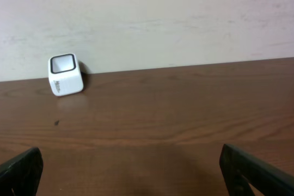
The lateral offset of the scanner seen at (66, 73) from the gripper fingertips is 6.8 in to the left.
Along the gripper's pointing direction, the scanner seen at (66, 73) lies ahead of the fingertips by 15.4 in.
